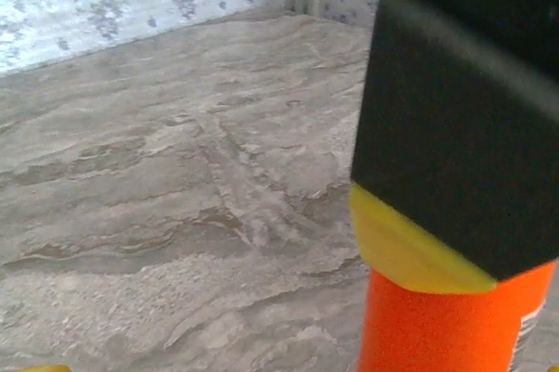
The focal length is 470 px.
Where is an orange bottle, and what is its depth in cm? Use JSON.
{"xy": [440, 354], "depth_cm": 13.0}
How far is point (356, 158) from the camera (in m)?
0.091
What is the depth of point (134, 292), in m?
0.245
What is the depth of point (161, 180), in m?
0.329
